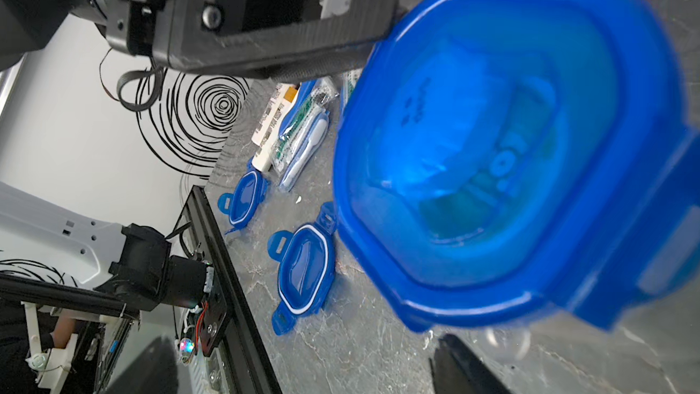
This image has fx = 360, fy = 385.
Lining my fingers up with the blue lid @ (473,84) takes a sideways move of 4.1 cm right.
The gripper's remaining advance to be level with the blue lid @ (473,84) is 2.3 cm.
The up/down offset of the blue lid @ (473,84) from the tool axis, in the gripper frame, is 6.2 cm up.
